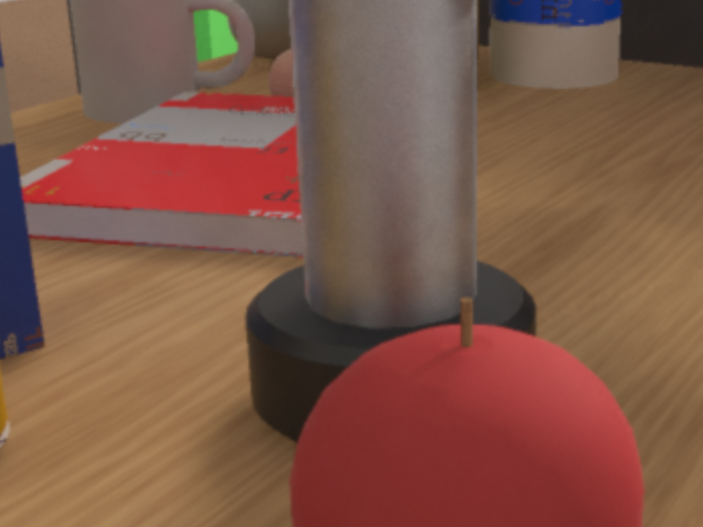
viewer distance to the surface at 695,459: 349 mm
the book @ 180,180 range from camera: 573 mm
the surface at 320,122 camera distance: 348 mm
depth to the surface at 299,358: 353 mm
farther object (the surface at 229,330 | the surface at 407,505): The surface at 229,330
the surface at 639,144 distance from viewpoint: 677 mm
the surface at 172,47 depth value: 741 mm
